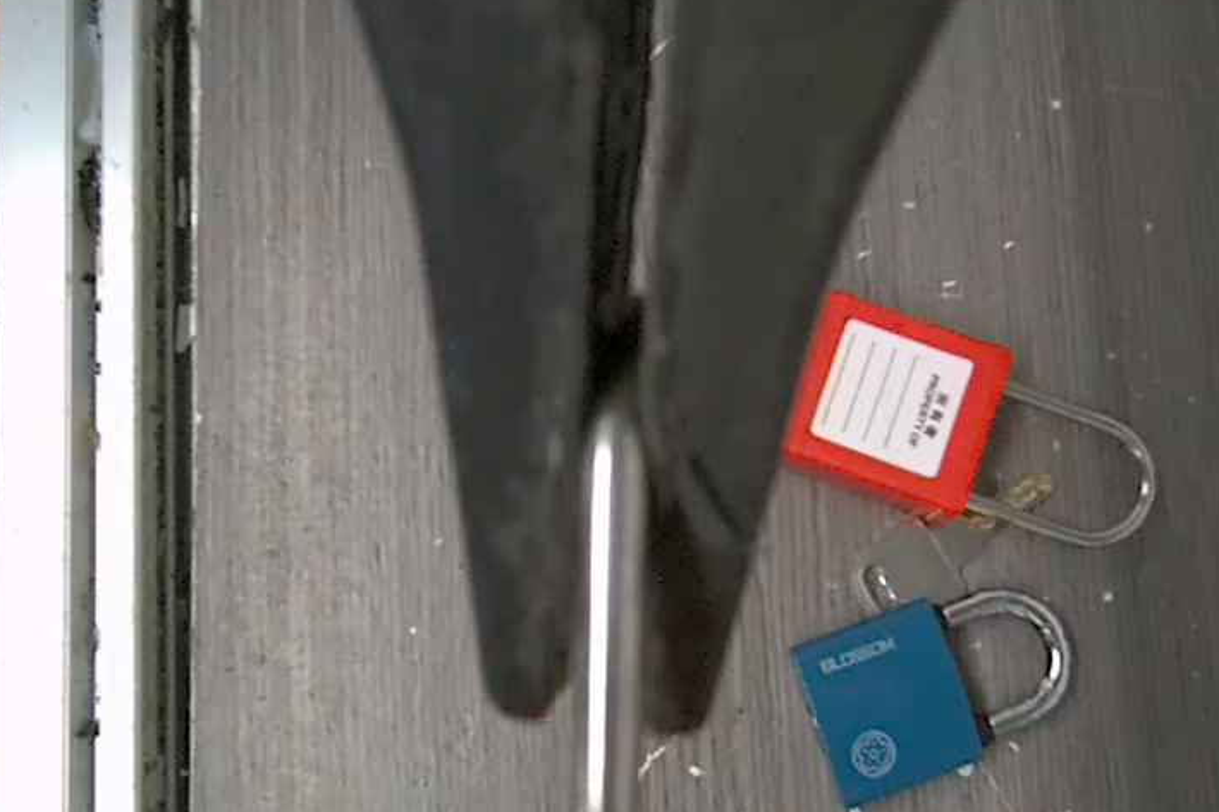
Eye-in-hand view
Suppose the arm on whichever side of the frame is closer handles the blue padlock. Is that the left-side arm?
no
With x growing to the right, is centre_x minus the blue padlock's x less than zero?
yes
